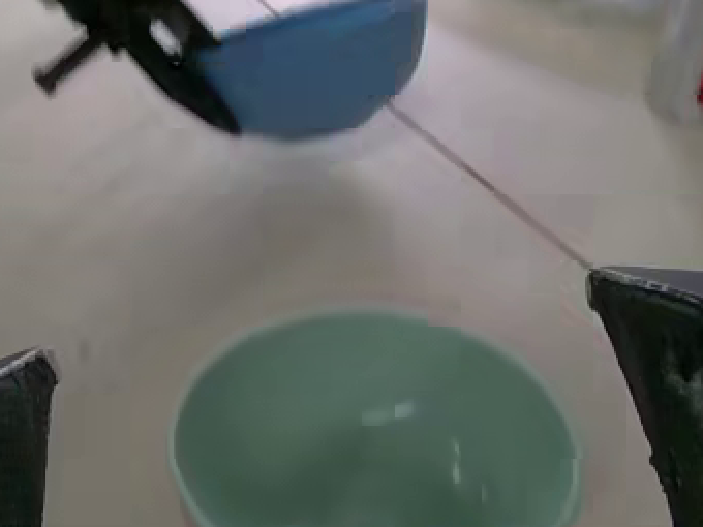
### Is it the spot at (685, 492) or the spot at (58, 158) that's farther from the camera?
The spot at (58, 158)

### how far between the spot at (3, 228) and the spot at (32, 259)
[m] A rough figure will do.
0.03 m

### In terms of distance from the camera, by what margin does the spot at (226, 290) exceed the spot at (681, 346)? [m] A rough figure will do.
0.30 m

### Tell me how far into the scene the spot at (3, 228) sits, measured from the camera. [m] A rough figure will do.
0.42 m

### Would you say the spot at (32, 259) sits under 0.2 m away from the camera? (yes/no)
No

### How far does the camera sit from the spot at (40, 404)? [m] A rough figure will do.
0.10 m

